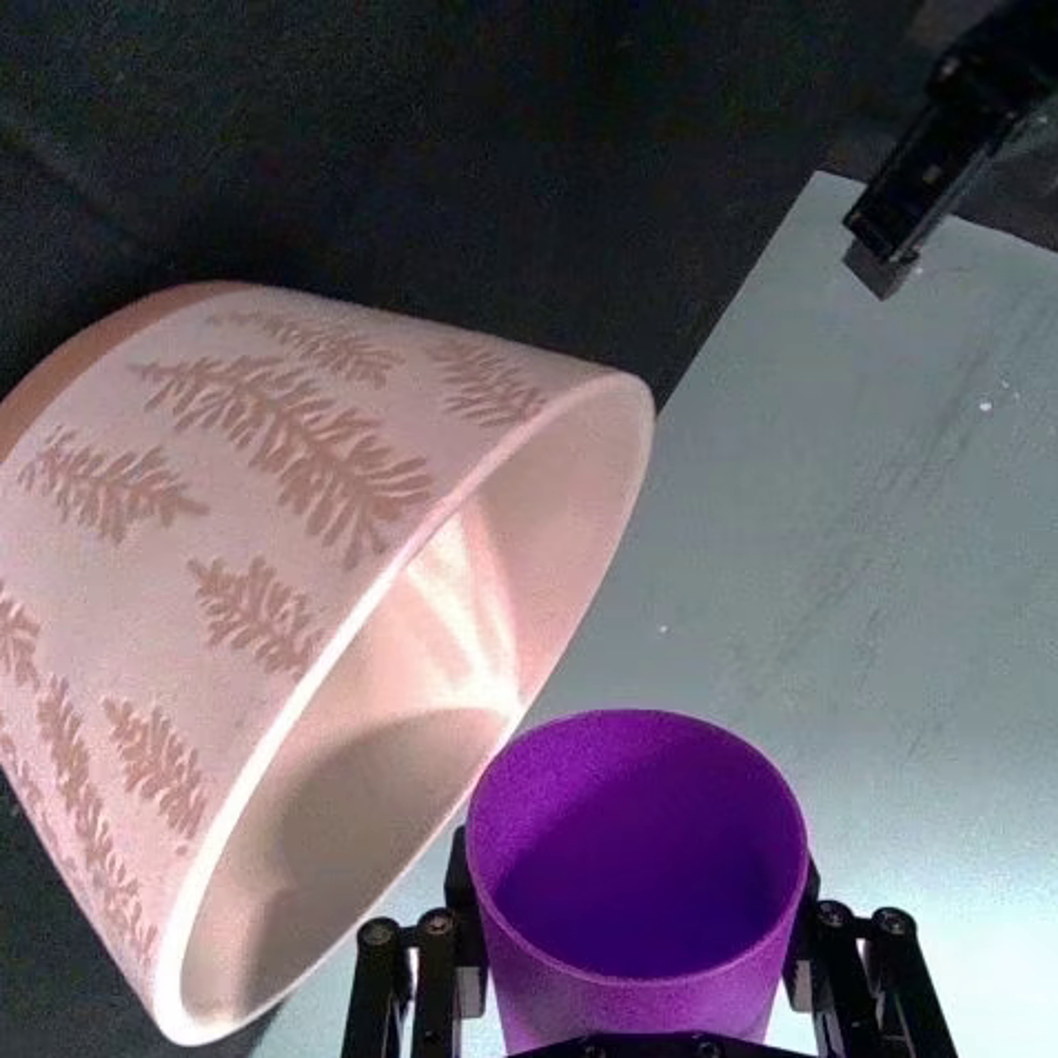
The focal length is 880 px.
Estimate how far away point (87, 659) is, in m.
0.114
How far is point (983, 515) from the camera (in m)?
0.761
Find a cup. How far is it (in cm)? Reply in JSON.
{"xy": [273, 544], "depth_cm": 10.8}
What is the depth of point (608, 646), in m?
0.797
